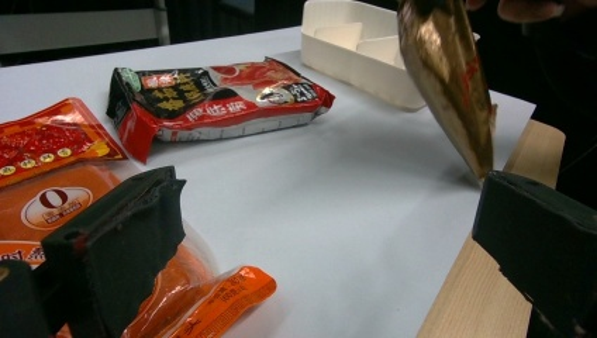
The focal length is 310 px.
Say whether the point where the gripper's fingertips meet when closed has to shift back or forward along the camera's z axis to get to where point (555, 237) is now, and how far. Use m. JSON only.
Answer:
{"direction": "back", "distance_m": 0.053}

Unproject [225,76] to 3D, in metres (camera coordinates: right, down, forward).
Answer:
(-0.084, -0.107, 0.353)

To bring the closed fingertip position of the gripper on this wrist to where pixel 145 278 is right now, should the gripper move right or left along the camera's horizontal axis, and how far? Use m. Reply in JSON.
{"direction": "left", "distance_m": 0.046}

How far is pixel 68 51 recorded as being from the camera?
5.173 ft

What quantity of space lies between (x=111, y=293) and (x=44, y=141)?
246mm

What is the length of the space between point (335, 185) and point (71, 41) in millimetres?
1752

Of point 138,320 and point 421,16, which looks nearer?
point 138,320

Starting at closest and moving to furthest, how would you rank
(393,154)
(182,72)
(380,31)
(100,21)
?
(393,154) → (182,72) → (380,31) → (100,21)

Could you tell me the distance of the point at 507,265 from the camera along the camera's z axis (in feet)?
0.24

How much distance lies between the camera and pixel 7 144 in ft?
0.75

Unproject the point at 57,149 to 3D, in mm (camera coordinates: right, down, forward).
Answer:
(-189, -15, 237)

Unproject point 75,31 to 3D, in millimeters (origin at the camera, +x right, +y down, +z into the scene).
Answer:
(-1066, -657, 1446)

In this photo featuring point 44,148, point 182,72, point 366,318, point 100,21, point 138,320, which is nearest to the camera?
point 138,320

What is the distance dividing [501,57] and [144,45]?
5.970 feet

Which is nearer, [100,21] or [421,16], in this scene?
[421,16]

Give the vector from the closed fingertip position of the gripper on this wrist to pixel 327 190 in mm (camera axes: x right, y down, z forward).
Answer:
(14, 11, 145)

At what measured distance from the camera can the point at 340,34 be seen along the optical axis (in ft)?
1.63

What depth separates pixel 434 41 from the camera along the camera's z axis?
8.04 inches

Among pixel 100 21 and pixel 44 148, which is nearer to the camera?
pixel 44 148

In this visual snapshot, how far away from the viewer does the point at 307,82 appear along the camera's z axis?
0.34m

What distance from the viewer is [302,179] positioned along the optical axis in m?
0.27

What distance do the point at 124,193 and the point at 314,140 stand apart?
0.26m

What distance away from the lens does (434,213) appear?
253 mm

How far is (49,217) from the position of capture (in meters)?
0.17

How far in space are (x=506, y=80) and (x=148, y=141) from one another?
22.47 inches

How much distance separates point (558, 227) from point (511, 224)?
1.0 cm

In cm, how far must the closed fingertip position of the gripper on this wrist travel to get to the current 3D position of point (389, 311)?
10.9
